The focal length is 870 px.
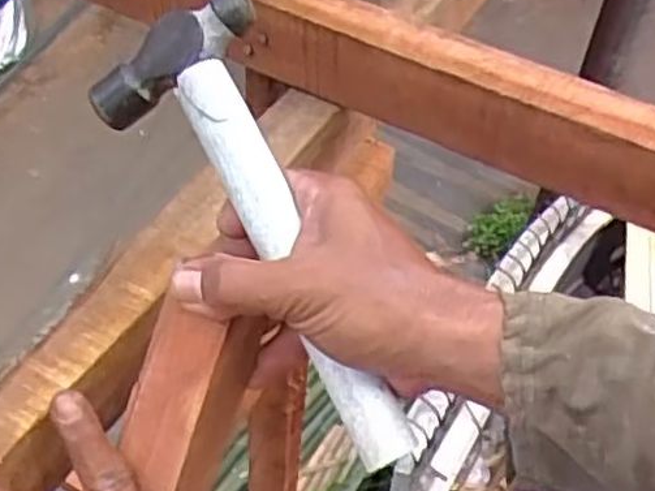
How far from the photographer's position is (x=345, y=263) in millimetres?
355

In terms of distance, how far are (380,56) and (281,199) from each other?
0.524ft

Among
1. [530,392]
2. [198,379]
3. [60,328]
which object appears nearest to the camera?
[530,392]

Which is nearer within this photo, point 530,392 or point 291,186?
point 530,392

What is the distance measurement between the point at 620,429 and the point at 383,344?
0.097 metres

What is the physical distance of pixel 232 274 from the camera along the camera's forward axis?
0.355m

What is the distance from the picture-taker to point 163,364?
0.384 meters

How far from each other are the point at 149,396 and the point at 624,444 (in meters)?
0.201

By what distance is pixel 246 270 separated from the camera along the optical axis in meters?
0.357

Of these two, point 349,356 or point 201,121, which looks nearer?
point 349,356

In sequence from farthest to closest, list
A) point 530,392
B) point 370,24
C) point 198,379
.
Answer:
1. point 370,24
2. point 198,379
3. point 530,392

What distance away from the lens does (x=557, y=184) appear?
504 mm

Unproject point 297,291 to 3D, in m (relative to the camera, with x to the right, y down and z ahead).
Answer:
(-0.012, 0.018, 0.348)

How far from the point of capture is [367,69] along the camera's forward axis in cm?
52.2

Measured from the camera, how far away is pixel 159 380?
0.386 metres

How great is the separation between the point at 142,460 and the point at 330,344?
109 mm

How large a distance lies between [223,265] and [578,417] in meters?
0.155

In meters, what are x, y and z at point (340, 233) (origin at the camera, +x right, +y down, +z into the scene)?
(0.005, -0.005, 0.366)

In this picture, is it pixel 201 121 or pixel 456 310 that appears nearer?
pixel 456 310

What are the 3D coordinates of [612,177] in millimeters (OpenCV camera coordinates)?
(157, -37, 480)

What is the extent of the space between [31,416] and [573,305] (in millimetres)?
238

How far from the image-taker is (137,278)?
1.469 feet

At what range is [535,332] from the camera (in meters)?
0.346
